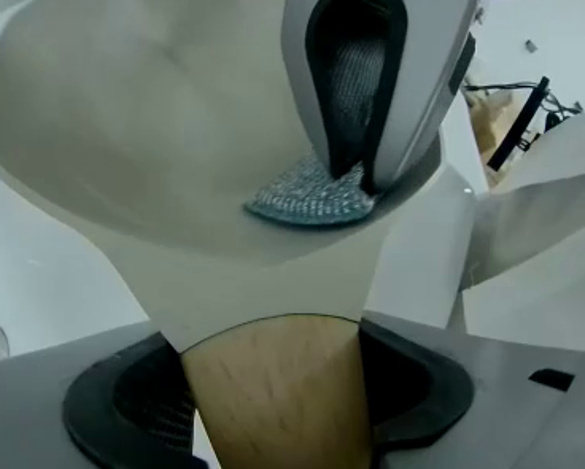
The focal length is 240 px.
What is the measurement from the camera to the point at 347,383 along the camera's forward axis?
7.9 cm

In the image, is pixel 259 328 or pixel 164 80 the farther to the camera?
pixel 164 80

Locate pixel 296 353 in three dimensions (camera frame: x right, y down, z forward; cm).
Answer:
(0.2, 4.0, 7.8)

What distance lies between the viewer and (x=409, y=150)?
8.9 centimetres

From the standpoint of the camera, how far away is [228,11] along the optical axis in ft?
0.602

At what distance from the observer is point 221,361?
0.073 m

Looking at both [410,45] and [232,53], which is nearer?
[410,45]

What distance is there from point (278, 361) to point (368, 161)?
3.44 inches

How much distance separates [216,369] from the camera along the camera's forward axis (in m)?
0.072

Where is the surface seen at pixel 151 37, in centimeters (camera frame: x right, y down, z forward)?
(-13.8, -19.4, 16.5)

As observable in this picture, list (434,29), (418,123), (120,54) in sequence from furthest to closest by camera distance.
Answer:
(120,54) > (418,123) > (434,29)

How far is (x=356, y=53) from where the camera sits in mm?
95

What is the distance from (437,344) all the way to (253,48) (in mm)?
284

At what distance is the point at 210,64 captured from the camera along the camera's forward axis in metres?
0.194

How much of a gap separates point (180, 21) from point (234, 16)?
59 millimetres

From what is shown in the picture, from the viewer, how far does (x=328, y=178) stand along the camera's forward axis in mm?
120

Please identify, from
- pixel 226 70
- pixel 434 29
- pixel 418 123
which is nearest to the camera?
pixel 434 29

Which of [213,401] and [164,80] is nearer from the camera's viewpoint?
[213,401]

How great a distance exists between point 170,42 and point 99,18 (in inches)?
3.01

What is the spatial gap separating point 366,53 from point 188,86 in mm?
169

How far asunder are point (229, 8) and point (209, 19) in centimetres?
2.6

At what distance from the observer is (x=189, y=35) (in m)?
0.183

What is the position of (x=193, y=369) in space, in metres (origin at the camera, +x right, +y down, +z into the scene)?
(-0.032, 0.046, 0.072)
